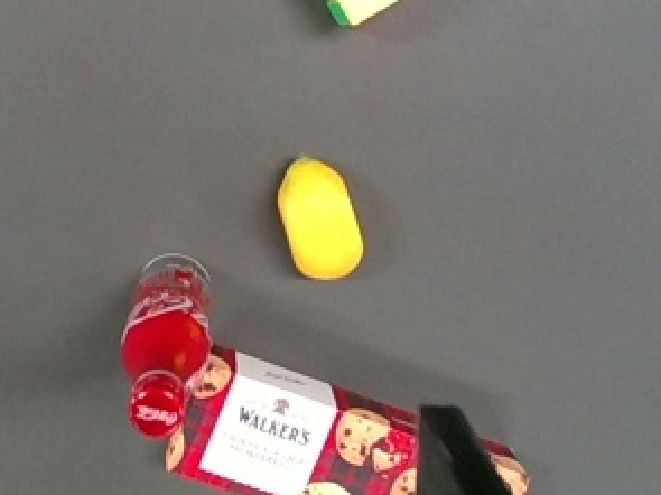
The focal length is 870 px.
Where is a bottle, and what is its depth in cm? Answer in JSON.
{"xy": [164, 337], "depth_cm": 48.3}
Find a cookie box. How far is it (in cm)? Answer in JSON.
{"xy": [278, 437], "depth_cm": 58.7}
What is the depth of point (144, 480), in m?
0.63
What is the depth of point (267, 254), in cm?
60.9
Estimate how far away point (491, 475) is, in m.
0.11
